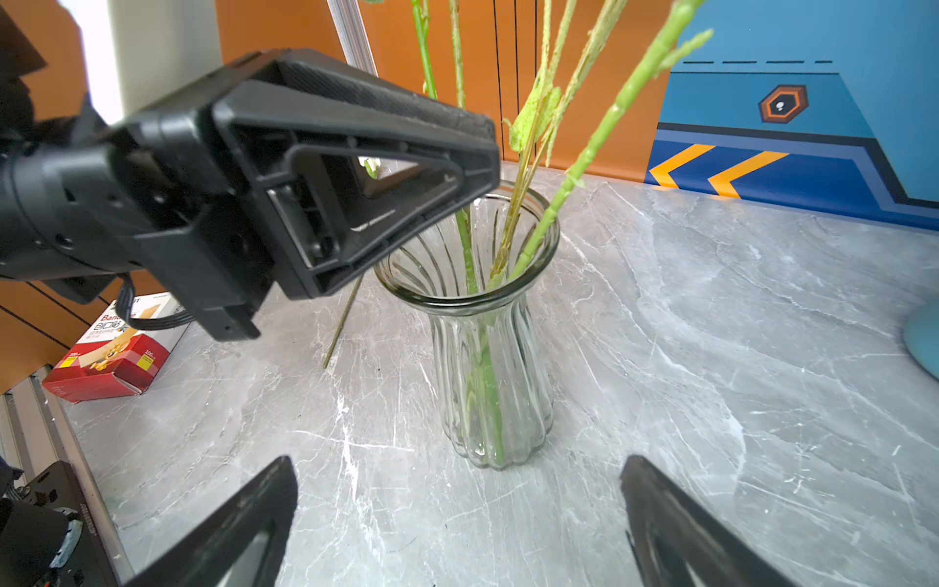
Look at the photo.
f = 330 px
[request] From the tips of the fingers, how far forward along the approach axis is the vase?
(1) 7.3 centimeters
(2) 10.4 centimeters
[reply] (2) 10.4 centimeters
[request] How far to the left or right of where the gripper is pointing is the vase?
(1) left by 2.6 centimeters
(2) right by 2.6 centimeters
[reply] (2) right by 2.6 centimeters
